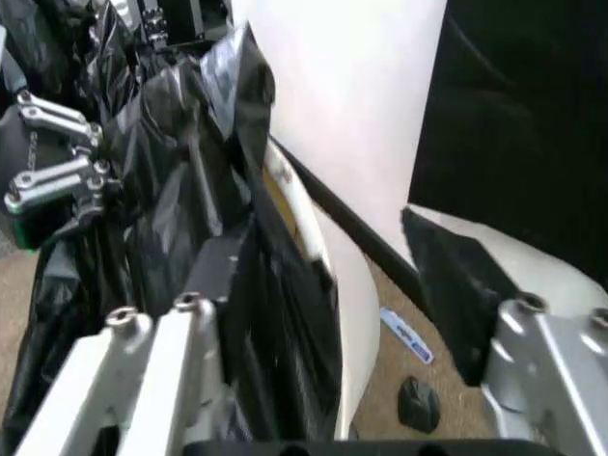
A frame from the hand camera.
**Now find how far the surface at x=446, y=111 is from the surface at x=106, y=197. (in inches) Answer in JSON.**
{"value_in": 13.0}

**Give the depth of the surface at x=537, y=38 relative to the camera. (in inches) Answer in JSON.**
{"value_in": 10.7}

**Along the camera's optical axis, how much farther is the surface at x=363, y=150 than the surface at x=446, y=111 in inches? Answer in JSON.**
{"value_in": 9.6}

**Distance of the surface at x=469, y=408 from camera < 9 inches? Answer in JSON.**
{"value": false}

**What is the distance between the camera and the surface at x=531, y=30 in inches? Answer in JSON.**
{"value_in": 10.7}

**Give me the range from the camera to the surface at x=34, y=226. (in inches) Answer in JSON.**
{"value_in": 8.0}

**Give the depth of the surface at x=106, y=197 relative to the camera. (in inches) Answer in JSON.**
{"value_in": 8.6}

**Estimate the real-world distance between the surface at x=34, y=226 and the surface at x=469, y=408. (in inches) Answer in JSON.**
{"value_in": 22.1}

